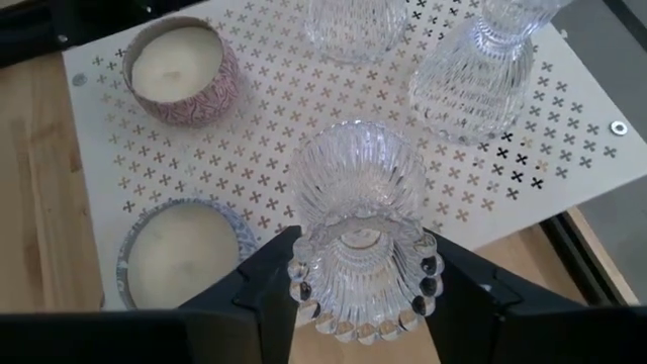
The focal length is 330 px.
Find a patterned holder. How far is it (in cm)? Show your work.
Position in the image: (194, 111)
Edge pixels: (141, 31), (223, 112)
Size in pixels = √((223 - 141)² + (112 - 31)²) = 115 px
Physical size ≈ 6.6 cm
Depth = focal length · physical size / size in pixels = 330 · 6.6 / 115 = 18.9 cm
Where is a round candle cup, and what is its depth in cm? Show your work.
Position in the image: (180, 61)
Edge pixels: (143, 30), (220, 115)
Size in pixels = √((220 - 143)² + (115 - 30)²) = 115 px
Physical size ≈ 6.6 cm
Depth = focal length · physical size / size in pixels = 330 · 6.6 / 115 = 18.9 cm
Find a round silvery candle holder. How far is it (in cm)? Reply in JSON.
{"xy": [220, 207], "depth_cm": 15.6}
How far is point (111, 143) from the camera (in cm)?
20.6
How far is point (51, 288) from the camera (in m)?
0.333
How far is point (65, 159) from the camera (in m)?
0.377
